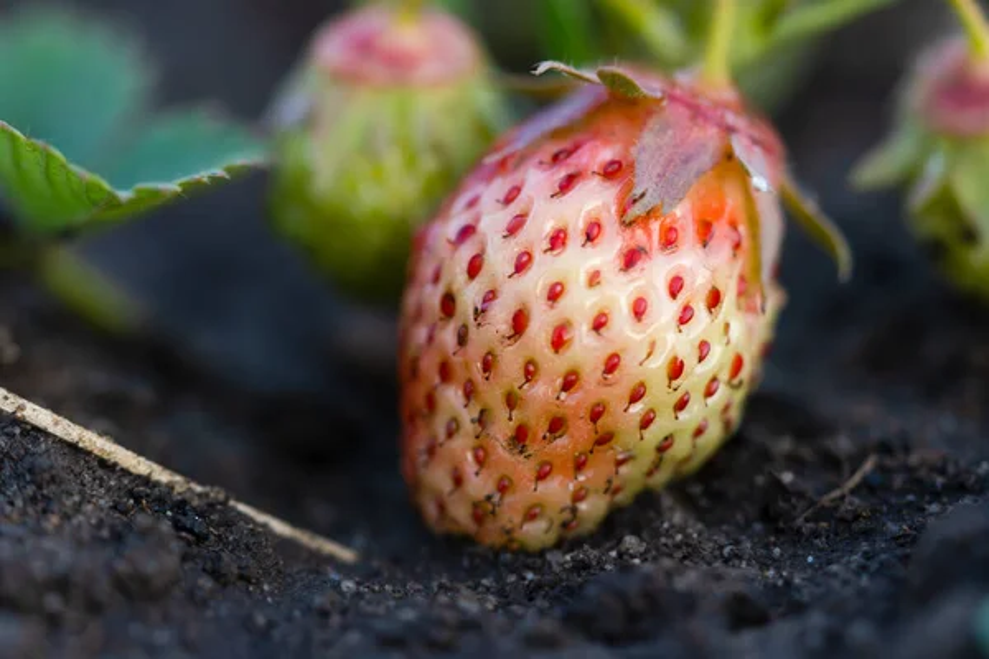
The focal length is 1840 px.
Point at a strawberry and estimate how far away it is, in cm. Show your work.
Pixel: (592, 307)
Edges: (454, 531), (724, 89)
Size in the image = sqrt((724 - 454)^2 + (531 - 89)^2) = 518 px
Real size ≈ 3.0 cm
Depth = focal length * real size / size in the image = 1840 * 3.0 / 518 = 10.7 cm
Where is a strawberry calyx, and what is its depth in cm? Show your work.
Pixel: (686, 147)
Edges: (534, 71), (848, 246)
Size in the image = sqrt((848 - 534)^2 + (246 - 71)^2) = 359 px
Real size ≈ 2.1 cm
Depth = focal length * real size / size in the image = 1840 * 2.1 / 359 = 10.8 cm
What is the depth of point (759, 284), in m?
0.109
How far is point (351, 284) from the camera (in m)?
0.132
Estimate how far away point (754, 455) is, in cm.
11.4
